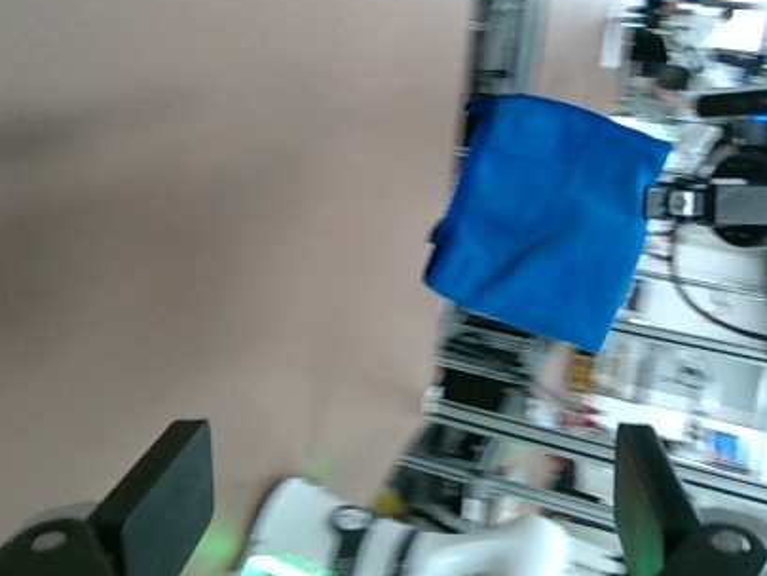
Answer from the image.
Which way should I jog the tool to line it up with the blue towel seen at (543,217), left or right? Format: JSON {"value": "right"}
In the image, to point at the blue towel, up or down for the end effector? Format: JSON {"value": "up"}
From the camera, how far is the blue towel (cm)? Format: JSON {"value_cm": 53.7}
